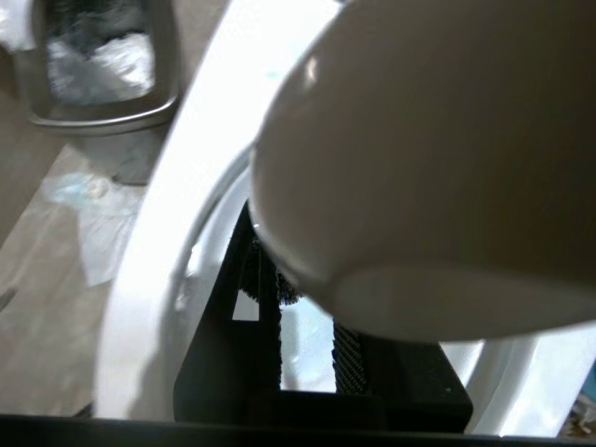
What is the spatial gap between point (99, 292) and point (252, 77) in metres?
0.52

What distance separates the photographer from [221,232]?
0.39 m

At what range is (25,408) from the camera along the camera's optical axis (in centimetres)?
62.1

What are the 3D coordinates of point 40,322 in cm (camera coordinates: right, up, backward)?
(-44.2, -17.0, -64.4)

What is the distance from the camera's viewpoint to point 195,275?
1.184ft

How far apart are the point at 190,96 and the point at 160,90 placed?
15.1 cm

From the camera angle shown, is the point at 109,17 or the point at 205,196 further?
the point at 109,17

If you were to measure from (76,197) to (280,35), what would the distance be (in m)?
0.53

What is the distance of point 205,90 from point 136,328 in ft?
0.63

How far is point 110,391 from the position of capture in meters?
0.28

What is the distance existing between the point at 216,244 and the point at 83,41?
1.128ft

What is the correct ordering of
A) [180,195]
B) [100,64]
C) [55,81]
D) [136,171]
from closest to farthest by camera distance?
[180,195]
[55,81]
[100,64]
[136,171]

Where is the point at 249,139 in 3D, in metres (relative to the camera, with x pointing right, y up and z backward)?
(-0.039, 0.066, -0.314)

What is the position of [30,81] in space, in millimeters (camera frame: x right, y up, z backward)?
(-294, 156, -411)

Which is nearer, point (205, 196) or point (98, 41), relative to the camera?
point (205, 196)

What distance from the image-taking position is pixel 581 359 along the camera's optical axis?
330 millimetres

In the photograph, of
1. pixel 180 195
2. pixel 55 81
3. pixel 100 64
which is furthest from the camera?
pixel 100 64

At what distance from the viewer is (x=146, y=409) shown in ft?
0.91

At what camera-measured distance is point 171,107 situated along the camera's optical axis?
17.35 inches

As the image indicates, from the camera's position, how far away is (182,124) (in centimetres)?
30.9

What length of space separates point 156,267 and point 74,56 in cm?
33.2

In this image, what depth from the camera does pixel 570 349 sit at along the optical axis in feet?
1.08
